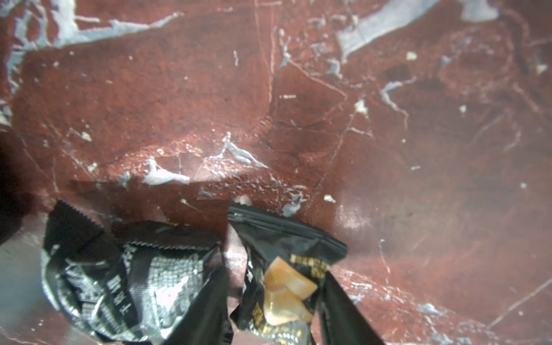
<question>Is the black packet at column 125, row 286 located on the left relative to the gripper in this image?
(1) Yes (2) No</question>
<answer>1</answer>
